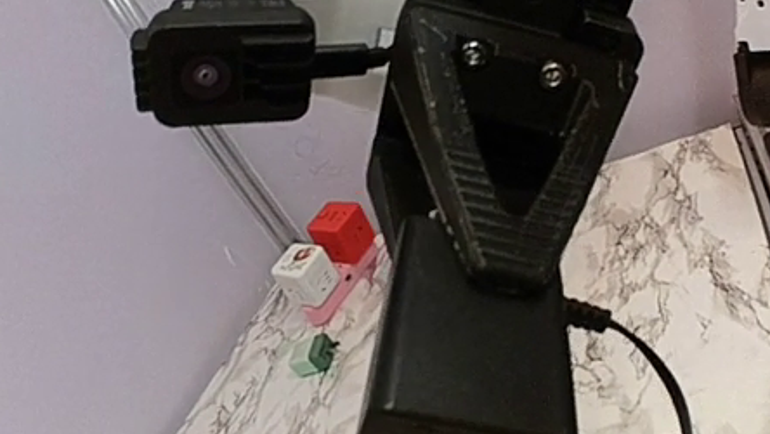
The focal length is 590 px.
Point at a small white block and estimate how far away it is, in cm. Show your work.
Pixel: (304, 271)
Edge pixels: (284, 256), (329, 294)
Size in the image = √((329 − 284)² + (294 − 256)²) = 59 px
Physical size ≈ 7.4 cm
Distance from the camera = focal length × physical size / size in the image = 590 × 7.4 / 59 = 74.0 cm
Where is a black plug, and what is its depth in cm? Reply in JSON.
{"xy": [470, 400], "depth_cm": 8.9}
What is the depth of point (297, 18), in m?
0.162
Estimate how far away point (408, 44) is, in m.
0.146
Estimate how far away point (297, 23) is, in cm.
16.1
